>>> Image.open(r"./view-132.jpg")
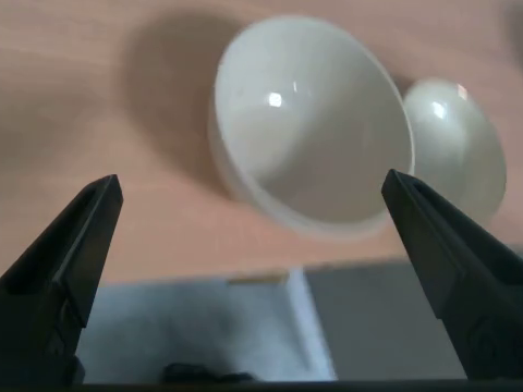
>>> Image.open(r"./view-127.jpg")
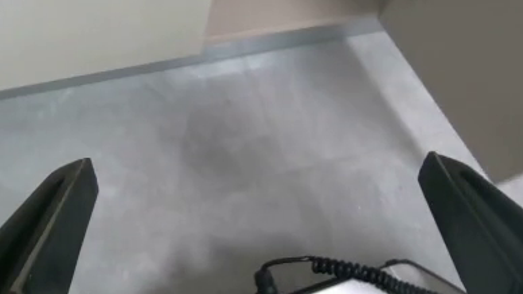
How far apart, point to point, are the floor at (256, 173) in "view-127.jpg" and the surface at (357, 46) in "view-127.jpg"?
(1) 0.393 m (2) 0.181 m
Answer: (1) 0.393 m
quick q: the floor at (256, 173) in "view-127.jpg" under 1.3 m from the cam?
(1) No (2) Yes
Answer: (2) Yes
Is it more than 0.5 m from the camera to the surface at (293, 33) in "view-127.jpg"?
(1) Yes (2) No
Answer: (1) Yes
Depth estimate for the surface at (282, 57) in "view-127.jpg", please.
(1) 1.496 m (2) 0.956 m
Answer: (2) 0.956 m
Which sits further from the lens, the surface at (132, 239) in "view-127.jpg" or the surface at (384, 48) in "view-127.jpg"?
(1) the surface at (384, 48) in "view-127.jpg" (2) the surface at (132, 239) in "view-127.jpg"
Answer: (1) the surface at (384, 48) in "view-127.jpg"
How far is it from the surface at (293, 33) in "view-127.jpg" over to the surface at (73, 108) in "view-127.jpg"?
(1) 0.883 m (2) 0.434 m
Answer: (2) 0.434 m
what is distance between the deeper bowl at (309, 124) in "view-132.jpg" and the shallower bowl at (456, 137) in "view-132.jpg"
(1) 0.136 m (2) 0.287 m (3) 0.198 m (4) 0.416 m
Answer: (3) 0.198 m
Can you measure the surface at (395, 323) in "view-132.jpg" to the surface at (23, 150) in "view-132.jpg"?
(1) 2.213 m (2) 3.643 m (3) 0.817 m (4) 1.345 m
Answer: (3) 0.817 m
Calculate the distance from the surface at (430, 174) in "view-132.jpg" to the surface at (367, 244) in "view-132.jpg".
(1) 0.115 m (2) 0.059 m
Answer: (1) 0.115 m
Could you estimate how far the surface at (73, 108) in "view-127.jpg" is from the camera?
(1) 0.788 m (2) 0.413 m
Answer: (1) 0.788 m
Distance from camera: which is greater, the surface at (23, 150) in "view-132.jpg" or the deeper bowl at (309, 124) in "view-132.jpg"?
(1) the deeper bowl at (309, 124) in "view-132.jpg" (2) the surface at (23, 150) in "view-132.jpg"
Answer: (1) the deeper bowl at (309, 124) in "view-132.jpg"
